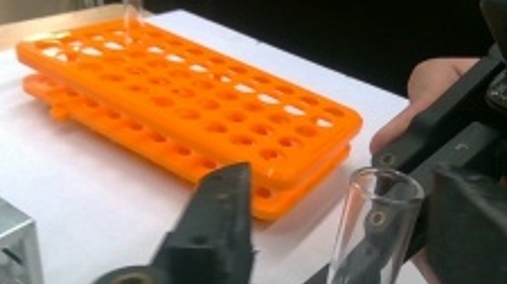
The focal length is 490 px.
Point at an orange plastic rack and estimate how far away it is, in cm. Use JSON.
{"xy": [185, 104], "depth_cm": 33.2}
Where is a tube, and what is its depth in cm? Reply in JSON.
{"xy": [354, 267], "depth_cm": 10.7}
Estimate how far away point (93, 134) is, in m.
0.369
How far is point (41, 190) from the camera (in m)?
0.310
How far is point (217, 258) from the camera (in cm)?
7.5
